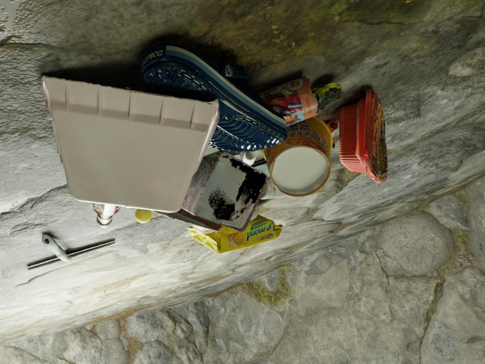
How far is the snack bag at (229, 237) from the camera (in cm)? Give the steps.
Endpoints: (194, 239), (281, 225)
Physical size ~ 25.7 cm
Size in the image = sqrt((281 - 194)**2 + (239 - 225)**2) = 88 px
Focal length ~ 460 px
Distance from the camera = focal length * physical size / size in the image = 460 * 25.7 / 88 = 134.3 cm
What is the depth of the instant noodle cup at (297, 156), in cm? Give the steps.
Endpoints: (303, 120), (302, 196)
Physical size ~ 14.1 cm
Size in the image = sqrt((303 - 302)**2 + (196 - 120)**2) = 76 px
Distance from the camera = focal length * physical size / size in the image = 460 * 14.1 / 76 = 85.3 cm
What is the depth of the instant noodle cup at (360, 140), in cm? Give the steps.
Endpoints: (371, 88), (373, 180)
Physical size ~ 18.7 cm
Size in the image = sqrt((373 - 371)**2 + (180 - 88)**2) = 92 px
Distance from the camera = focal length * physical size / size in the image = 460 * 18.7 / 92 = 93.5 cm
